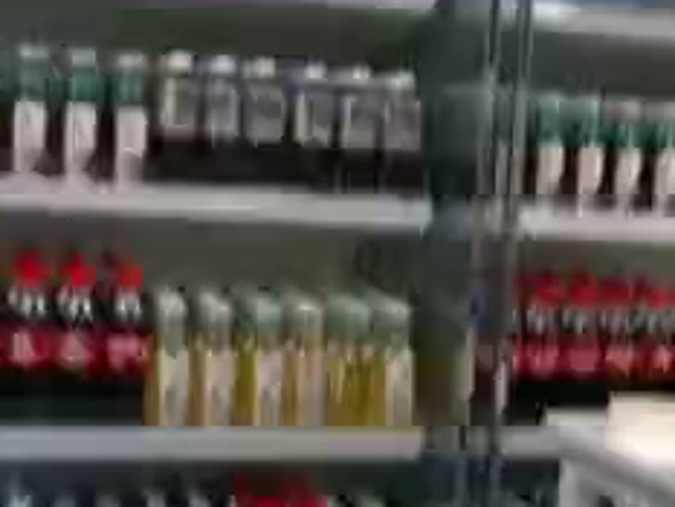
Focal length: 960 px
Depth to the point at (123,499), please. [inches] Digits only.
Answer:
59.4
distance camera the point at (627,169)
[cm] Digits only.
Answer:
167.4
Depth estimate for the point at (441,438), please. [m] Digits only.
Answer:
1.472
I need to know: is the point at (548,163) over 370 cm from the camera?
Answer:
no
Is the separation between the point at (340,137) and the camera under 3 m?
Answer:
yes
